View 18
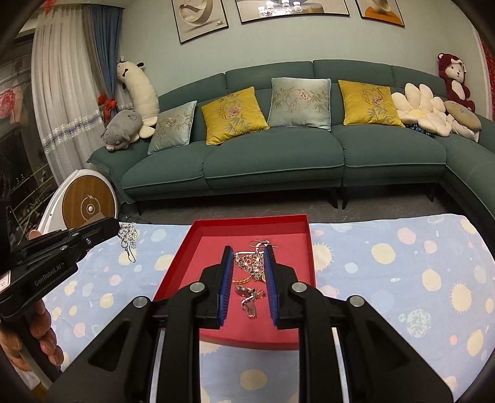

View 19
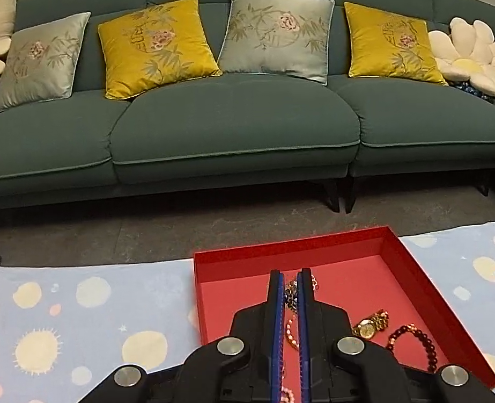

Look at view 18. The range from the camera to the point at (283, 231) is 0.380 m.
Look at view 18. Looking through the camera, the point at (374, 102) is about 0.893 m away.
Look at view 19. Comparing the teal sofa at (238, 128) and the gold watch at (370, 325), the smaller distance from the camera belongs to the gold watch.
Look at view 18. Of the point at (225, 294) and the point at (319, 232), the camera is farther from the point at (319, 232).
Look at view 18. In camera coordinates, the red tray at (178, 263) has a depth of 0.325 m.
